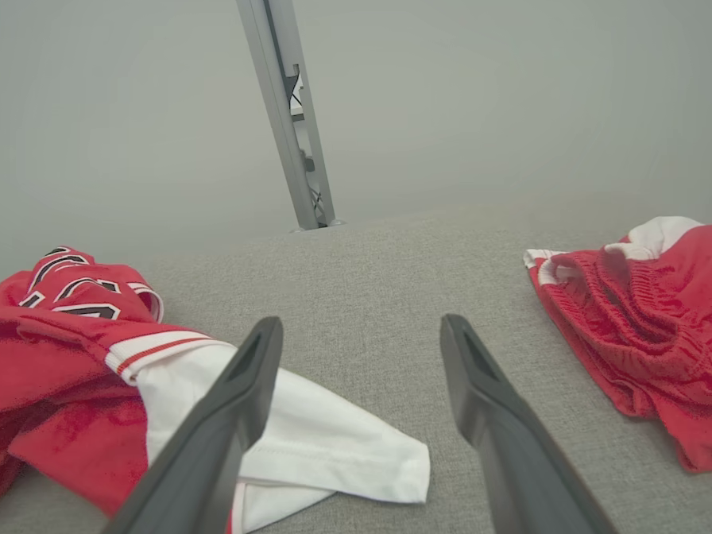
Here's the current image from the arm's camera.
Operator: Tell me the distance from the viewpoint to the spot at 344,428. Roughly is fine. Don't use digits.
Robot: Seven inches
Operator: Let me know the depth of the spot at 412,517. Roughly is fine. Don't use digits.
Robot: Six inches
Operator: Is the spot at 636,261 more distant from the camera than 19 inches? (Y/N)
Robot: N
Operator: What distance separates the spot at 636,261 from the spot at 412,517? Roughly is fine. Don't use digits.
Robot: Seven inches
Operator: Okay, the spot at 163,173 versus the spot at 590,419: which one's closer to the camera?
Robot: The spot at 590,419
Operator: If I drew a straight line from the spot at 593,195 to the spot at 590,419, how long would it be? Roughly is fine. Don't use digits.
Robot: Twelve inches
Operator: For this image, determine the depth of the spot at 143,150. Roughly is fine. Don't use digits.
Robot: Twenty-six inches
Operator: Let me know the depth of the spot at 593,195. Roughly is fine. Don't use digits.
Robot: Sixteen inches
